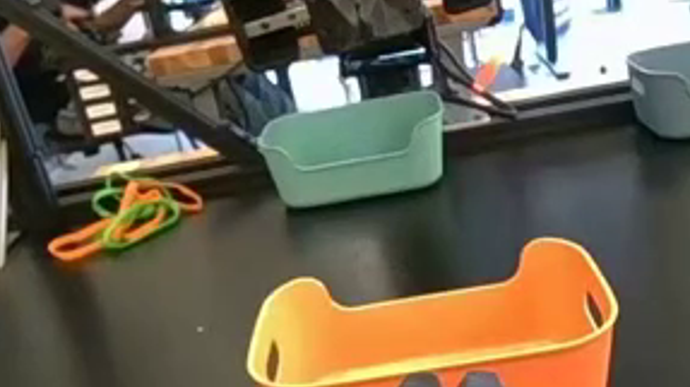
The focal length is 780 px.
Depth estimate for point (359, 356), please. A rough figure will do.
About 395mm.
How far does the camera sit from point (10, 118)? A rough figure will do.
About 730mm from the camera.
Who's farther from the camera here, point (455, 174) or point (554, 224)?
Point (455, 174) lies farther out.
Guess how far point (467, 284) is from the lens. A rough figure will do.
About 470mm.
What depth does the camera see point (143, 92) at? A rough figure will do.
About 746mm from the camera.
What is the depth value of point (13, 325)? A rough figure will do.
The camera is 543mm from point (13, 325).
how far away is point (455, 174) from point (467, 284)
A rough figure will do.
roughly 205mm
